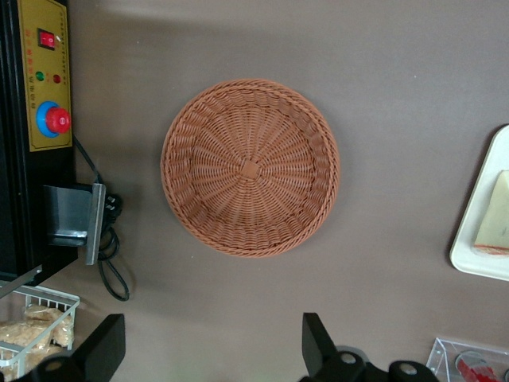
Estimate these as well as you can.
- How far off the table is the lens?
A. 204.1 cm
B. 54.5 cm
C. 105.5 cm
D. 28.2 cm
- B
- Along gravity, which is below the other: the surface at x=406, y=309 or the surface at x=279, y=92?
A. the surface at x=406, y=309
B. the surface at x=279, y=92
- A
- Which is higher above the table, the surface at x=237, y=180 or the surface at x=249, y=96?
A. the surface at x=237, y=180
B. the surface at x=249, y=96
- B
